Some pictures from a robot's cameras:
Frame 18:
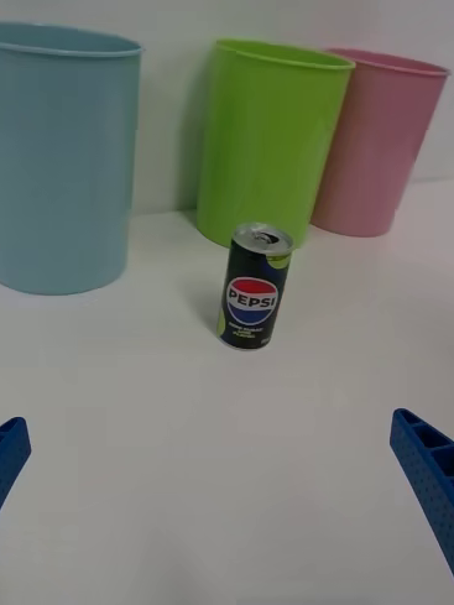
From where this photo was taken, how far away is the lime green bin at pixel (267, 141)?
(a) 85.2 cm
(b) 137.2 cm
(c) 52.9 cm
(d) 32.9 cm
c
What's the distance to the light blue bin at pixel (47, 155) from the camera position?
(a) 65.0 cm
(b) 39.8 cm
b
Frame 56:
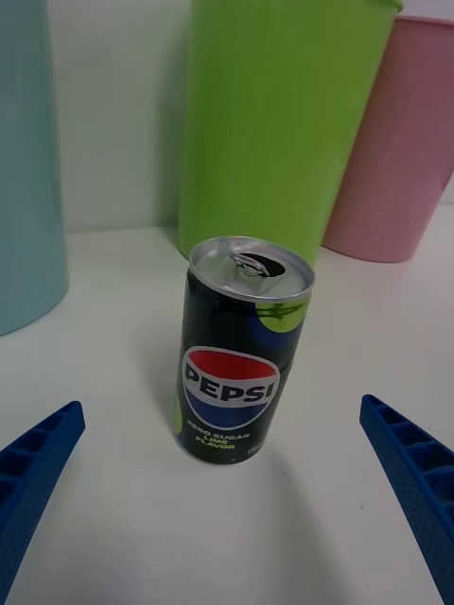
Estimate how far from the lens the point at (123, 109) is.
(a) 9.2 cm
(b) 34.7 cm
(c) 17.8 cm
b
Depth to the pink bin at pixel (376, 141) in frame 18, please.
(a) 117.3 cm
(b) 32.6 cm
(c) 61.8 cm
c
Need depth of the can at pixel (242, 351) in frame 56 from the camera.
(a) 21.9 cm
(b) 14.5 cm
b
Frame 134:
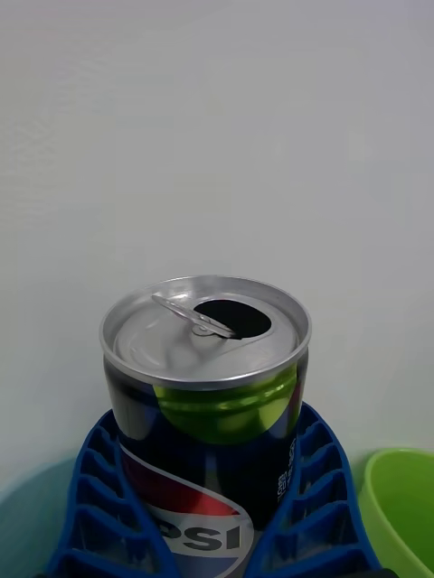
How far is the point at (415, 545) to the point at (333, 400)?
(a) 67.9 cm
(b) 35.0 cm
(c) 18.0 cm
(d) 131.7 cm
c
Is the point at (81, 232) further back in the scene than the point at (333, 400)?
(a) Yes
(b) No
b
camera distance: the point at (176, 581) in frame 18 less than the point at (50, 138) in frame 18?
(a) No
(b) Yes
b
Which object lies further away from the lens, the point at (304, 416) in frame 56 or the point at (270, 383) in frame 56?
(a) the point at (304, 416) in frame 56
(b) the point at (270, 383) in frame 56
a
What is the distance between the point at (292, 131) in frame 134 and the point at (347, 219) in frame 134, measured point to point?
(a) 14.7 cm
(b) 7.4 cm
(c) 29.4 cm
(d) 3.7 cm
b
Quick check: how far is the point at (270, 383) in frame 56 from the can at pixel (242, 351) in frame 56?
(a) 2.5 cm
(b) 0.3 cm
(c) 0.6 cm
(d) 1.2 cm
a
